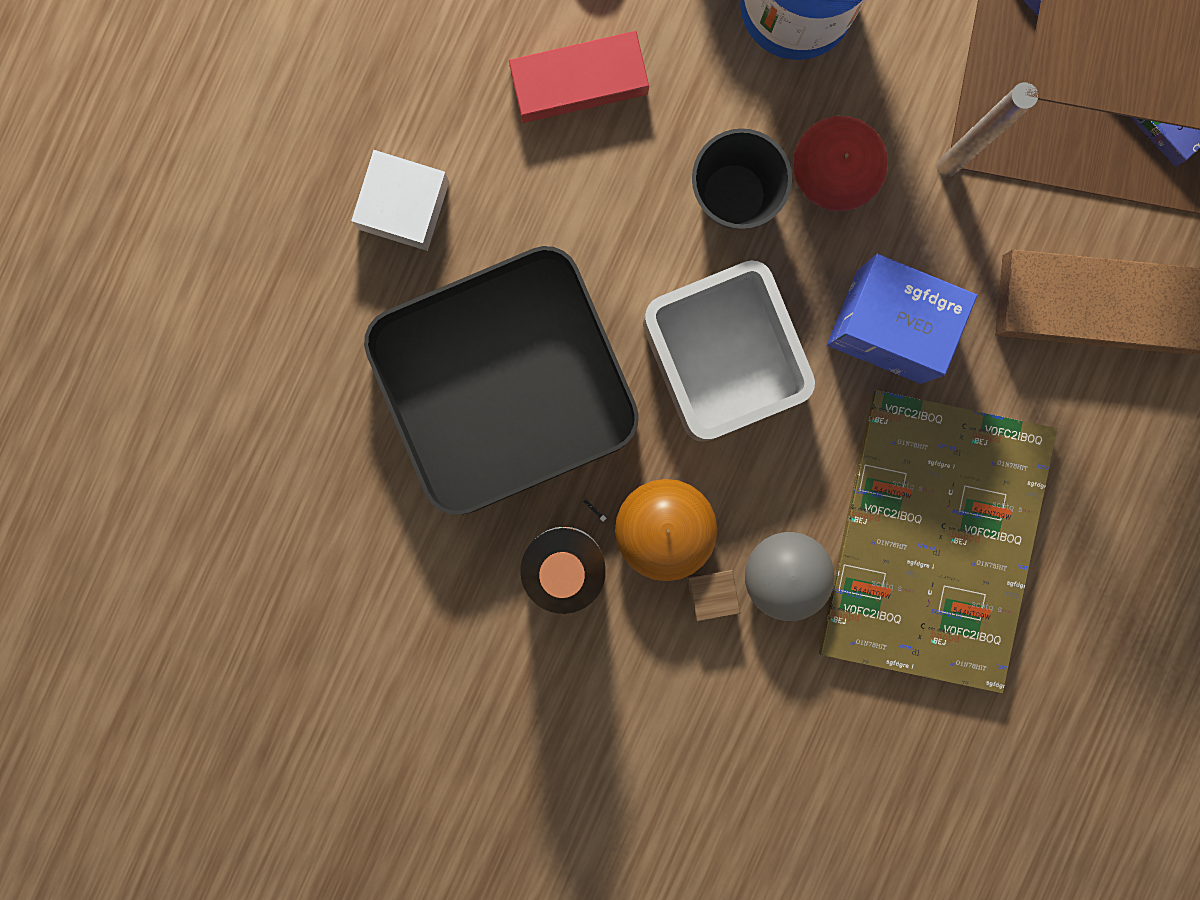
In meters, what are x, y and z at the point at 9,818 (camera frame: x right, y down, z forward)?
(-0.447, 0.279, 1.785)

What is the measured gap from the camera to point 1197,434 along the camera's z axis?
1.798m

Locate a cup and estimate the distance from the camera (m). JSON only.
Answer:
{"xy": [741, 178], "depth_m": 1.796}

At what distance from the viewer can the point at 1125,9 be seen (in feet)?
4.879

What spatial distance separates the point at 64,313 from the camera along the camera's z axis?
1793 millimetres

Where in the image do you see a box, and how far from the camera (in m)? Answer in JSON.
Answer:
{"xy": [902, 320], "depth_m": 1.674}

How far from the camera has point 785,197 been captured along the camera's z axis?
170.5 centimetres

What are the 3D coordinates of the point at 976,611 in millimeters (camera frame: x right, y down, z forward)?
(283, 122, 1774)

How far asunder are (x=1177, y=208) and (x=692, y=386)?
39.4 cm

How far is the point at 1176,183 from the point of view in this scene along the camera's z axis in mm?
1797

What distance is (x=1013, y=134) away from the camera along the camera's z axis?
1797 mm

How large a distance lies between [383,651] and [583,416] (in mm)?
234

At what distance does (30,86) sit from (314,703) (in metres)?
0.518

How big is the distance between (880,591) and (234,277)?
1.787 ft

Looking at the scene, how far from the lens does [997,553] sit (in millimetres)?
1775

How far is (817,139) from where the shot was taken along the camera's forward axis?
1.743 metres
